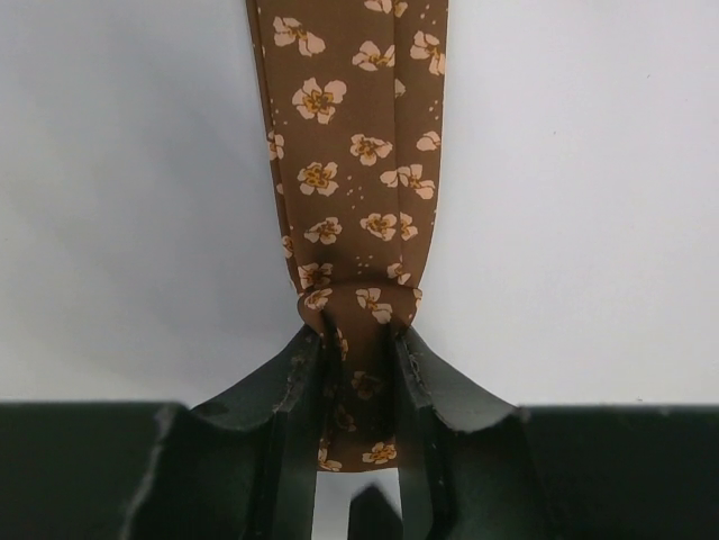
* **sensor-to-surface at (352,91) distance:** 10.7 centimeters
* **the pale table at pixel (584,225) distance from lens:** 14.0 centimeters
* **the surface at (519,234) depth estimate:** 14.1 centimeters
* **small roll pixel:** not visible
